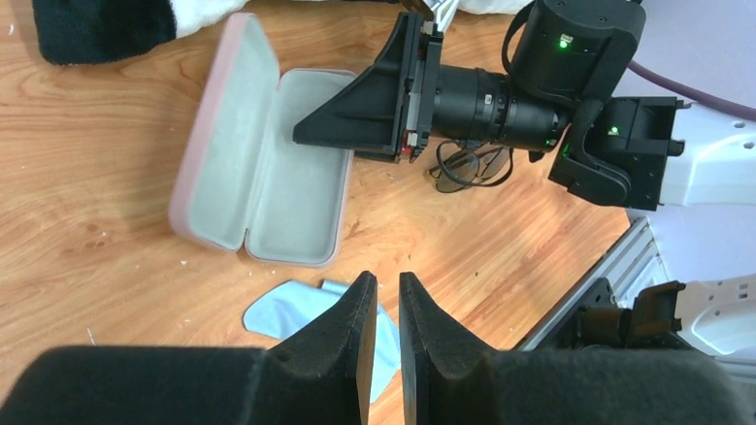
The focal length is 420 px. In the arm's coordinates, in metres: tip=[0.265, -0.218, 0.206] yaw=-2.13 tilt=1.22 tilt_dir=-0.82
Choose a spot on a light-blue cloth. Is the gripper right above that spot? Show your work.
Light-blue cloth: pixel (287, 308)
Going straight down, the gripper lands at: (233, 304)
Error right in the picture ≈ 0.040 m
Error up in the picture ≈ -0.001 m
Picture right, in the arm's axes = (cos(yaw), sin(yaw)) = (cos(-2.13), sin(-2.13)) = (-0.531, -0.848)
Picture up, in the arm's axes = (-sin(yaw), cos(yaw)) = (0.848, -0.531)
Move = error right × picture right + error up × picture up = 0.040 × (-0.531, -0.848) + (-0.001) × (0.848, -0.531) = (-0.022, -0.033) m
Goal = tip + move = (0.265, -0.218) + (-0.022, -0.033) = (0.243, -0.251) m
Length of the move = √((-0.022)² + (-0.033)²) = 0.040 m
Lined up (within 0.02 m)? 0.040 ≥ 0.02, so no
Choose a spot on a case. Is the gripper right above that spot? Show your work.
Case: pixel (258, 193)
Going straight down, the gripper lands at: (233, 304)
Error right in the picture ≈ 0.005 m
Error up in the picture ≈ 0.081 m
Picture right, in the arm's axes = (cos(yaw), sin(yaw)) = (cos(-2.13), sin(-2.13)) = (-0.531, -0.848)
Picture up, in the arm's axes = (-sin(yaw), cos(yaw)) = (0.848, -0.531)
Move = error right × picture right + error up × picture up = 0.005 × (-0.531, -0.848) + 0.081 × (0.848, -0.531) = (0.066, -0.047) m
Goal = tip + move = (0.265, -0.218) + (0.066, -0.047) = (0.331, -0.265) m
Length of the move = √(0.066² + (-0.047)²) = 0.081 m
Lined up (within 0.02 m)? 0.081 ≥ 0.02, so no
